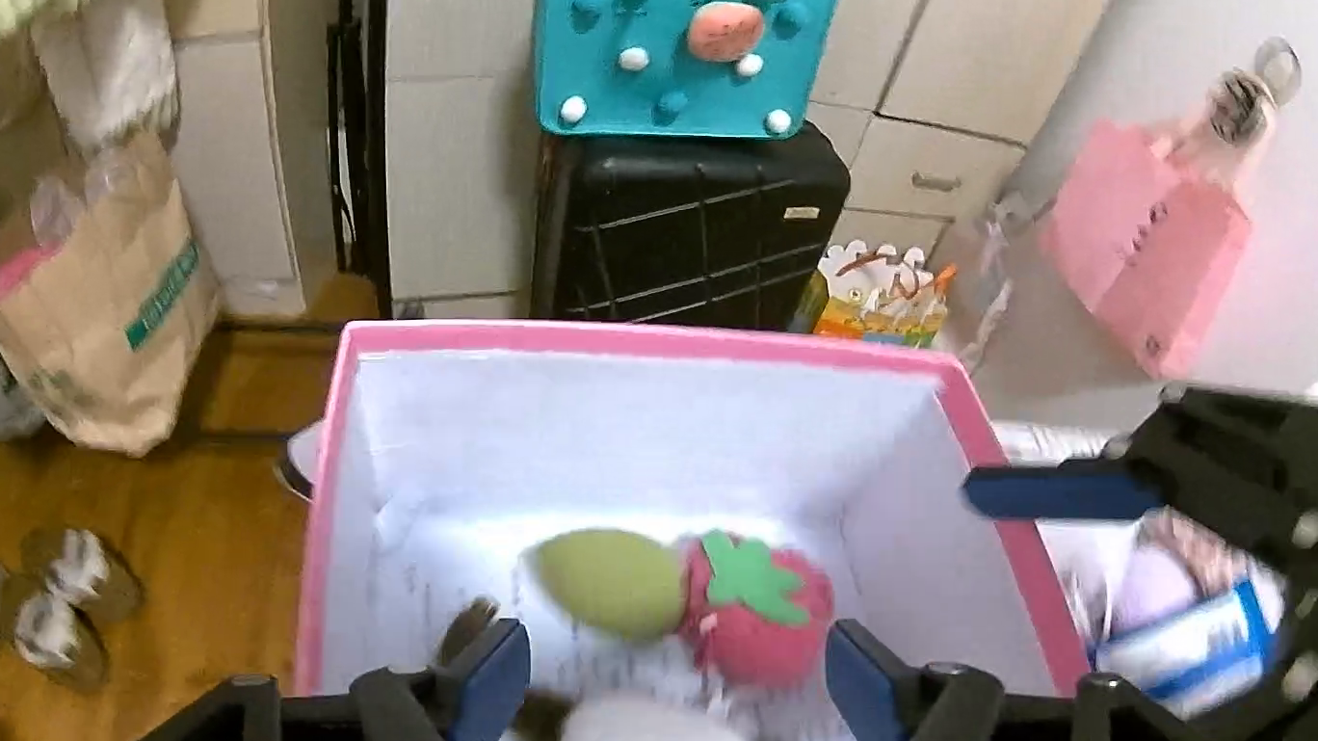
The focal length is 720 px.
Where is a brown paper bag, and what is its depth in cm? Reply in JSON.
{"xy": [104, 304], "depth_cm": 62.1}
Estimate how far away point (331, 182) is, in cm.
105.5
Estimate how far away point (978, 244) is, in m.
1.126
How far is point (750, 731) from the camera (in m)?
0.251
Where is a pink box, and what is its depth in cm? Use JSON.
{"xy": [330, 489], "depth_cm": 15.9}
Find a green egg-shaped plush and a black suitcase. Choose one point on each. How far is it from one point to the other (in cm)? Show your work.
Green egg-shaped plush: pixel (612, 578), depth ~ 24.9 cm
Black suitcase: pixel (694, 230), depth ~ 77.8 cm
Gap in the image plane ~ 30.6 cm
Depth gap = 77.8 - 24.9 = 52.9 cm
Straight-line distance = sqrt(gap in the image plane**2 + depth gap**2) = sqrt(30.6**2 + 52.9**2) = 61.1 cm
